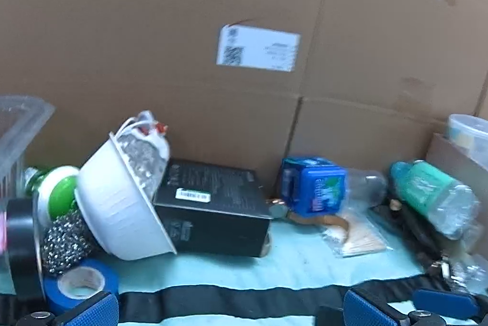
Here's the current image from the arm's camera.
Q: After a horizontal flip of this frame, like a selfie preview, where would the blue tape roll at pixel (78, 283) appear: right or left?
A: Right
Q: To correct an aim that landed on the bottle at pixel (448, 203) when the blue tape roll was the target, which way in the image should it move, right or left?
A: Left
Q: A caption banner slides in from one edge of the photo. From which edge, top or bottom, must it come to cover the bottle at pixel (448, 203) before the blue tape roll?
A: Top
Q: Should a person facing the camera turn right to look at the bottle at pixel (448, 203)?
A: No
